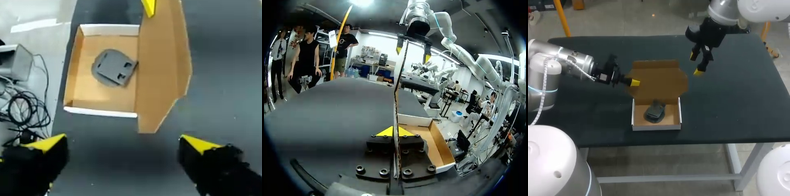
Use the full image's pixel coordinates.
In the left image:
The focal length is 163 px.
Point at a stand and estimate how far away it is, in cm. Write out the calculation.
Pixel: (114, 66)
Opposite edges: (103, 83), (122, 53)
Size in the image = √((122 − 103)² + (83 − 53)²) = 36 px
Actual size ≈ 7.9 cm
Distance from the camera = focal length × actual size / size in the image = 163 × 7.9 / 36 = 35.8 cm
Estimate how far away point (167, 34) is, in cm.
19.7
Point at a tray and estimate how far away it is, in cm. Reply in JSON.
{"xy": [83, 74], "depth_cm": 36.9}
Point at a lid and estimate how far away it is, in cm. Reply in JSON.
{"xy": [160, 59], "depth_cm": 21.4}
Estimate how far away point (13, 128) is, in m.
0.91
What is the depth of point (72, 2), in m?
1.46
